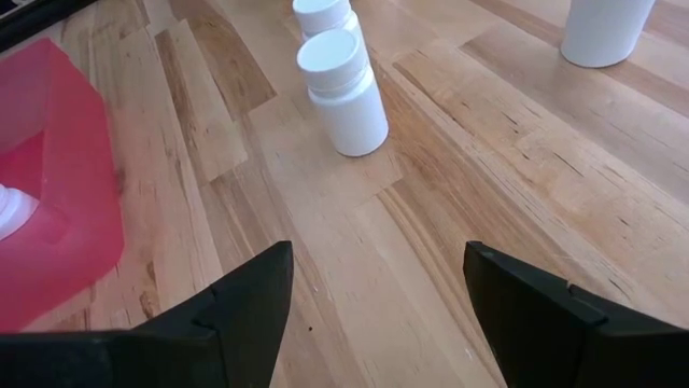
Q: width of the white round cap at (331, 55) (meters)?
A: 0.035 m
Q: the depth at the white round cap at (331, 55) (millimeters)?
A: 178 mm
